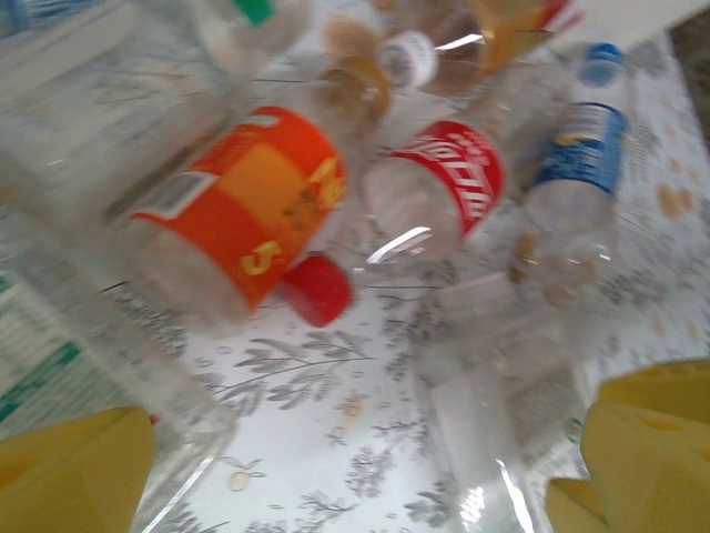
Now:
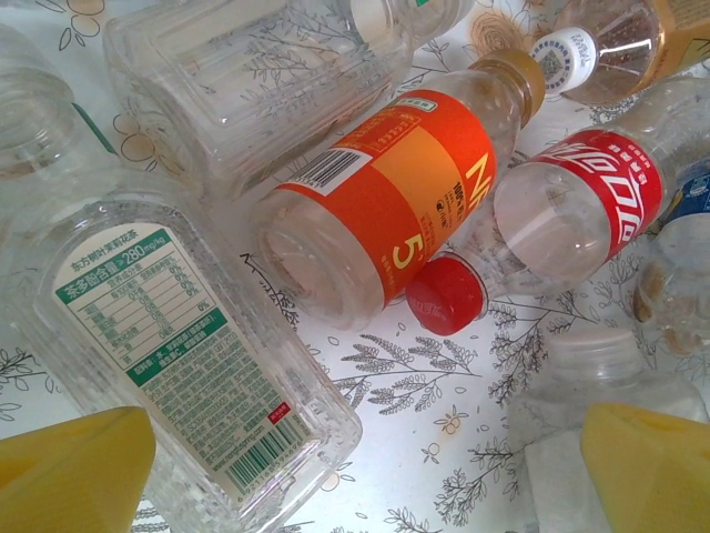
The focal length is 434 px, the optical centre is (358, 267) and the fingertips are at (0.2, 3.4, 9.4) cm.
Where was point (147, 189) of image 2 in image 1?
out of view
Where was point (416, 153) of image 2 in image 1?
[259, 167]
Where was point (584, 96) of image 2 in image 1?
[439, 89]
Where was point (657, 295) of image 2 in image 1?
[528, 259]
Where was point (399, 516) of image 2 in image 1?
[313, 500]
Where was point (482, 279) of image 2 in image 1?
[349, 269]
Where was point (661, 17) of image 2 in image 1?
[484, 16]
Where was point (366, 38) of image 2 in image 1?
[217, 61]
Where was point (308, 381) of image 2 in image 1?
[176, 389]
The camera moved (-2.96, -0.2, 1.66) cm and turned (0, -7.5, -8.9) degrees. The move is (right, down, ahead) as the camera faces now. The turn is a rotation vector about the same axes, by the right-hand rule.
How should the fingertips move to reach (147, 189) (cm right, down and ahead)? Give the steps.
Match in image 1: out of view, so can't triangulate
Depth by eye ≈ 11.9 cm
Right of the camera = (x - centre x) × depth / focal length = (147 - 358) × 11.9 / 434 = -5.8 cm
Down from the camera = (y - centre y) × depth / focal length = (189 - 267) × 11.9 / 434 = -2.1 cm
Offset = (right, down, depth) - fingertips = (-5.8, -2.1, 11.9) - (0.2, 3.4, 9.4) = (-6.0, -5.5, 2.5) cm
Would the fingertips close on that exact spot? no
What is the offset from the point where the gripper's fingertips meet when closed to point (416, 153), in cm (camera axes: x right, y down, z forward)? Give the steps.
Match in image 1: (259, 167)
Lens distortion: small
Corrected for the turn = (259, 167) rotated by (0, 7.5, 8.9) degrees = (333, 159)
Parallax in x = 333 - 416 = -83 px
Pixels from centre = 333 - 358 = -25 px
Depth = (focal length × move right - pixels from centre × move ahead) / parallax = (434 × (-2.96) - (-25) × 1.66) / (-83) = (-1284.64 - (-41.5)) / (-83) = -1243.14 / (-83) = 15.0 cm
Right of the camera = (x - centre x) × depth / focal length = (416 - 358) × 15.0 / 434 = 2.0 cm
Down from the camera = (y - centre y) × depth / focal length = (153 - 267) × 15.0 / 434 = -3.9 cm
Offset = (right, down, depth) - fingertips = (2.0, -3.9, 15.0) - (0.2, 3.4, 9.4) = (1.8, -7.3, 5.6) cm
Would the fingertips close on that exact spot? no
